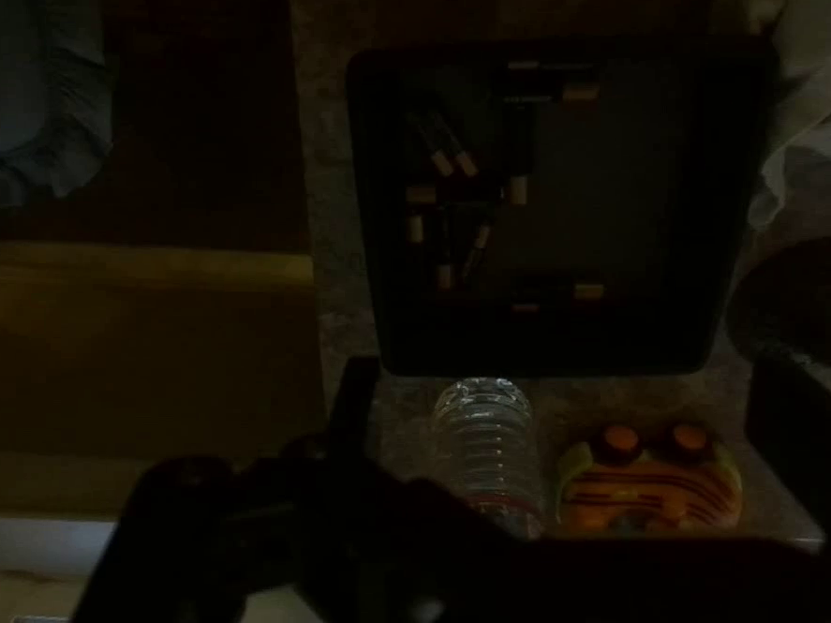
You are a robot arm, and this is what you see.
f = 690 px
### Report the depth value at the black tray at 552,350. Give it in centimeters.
36.6 centimeters

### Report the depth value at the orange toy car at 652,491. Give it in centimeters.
42.3 centimeters

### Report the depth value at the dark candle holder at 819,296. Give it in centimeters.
37.6 centimeters

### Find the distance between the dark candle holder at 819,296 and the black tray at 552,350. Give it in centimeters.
15.1 centimeters

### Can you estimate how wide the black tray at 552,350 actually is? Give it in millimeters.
172 millimeters

